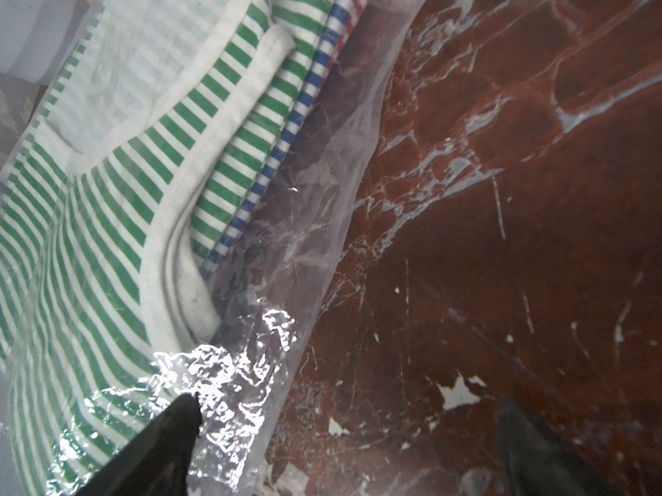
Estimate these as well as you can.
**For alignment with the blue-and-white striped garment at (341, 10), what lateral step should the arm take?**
My estimate is 0.002m left.

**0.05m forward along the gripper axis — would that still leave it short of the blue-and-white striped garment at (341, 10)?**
yes

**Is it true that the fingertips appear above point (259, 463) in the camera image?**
Yes.

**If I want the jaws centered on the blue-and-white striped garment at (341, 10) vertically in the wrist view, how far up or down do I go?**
About 0.099m up.

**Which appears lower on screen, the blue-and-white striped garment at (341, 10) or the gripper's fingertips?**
The gripper's fingertips are lower in the photo.

